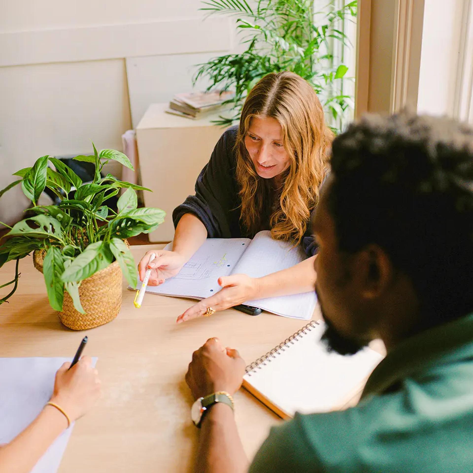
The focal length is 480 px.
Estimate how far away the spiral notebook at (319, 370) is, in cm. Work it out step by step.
Opposite edges: (322, 322), (258, 400)
Physical size ~ 17.0 cm
Apparent size = sqrt((322 - 258)**2 + (400 - 322)**2) = 101 px
Depth = focal length * physical size / apparent size = 480 * 17.0 / 101 = 80.8 cm
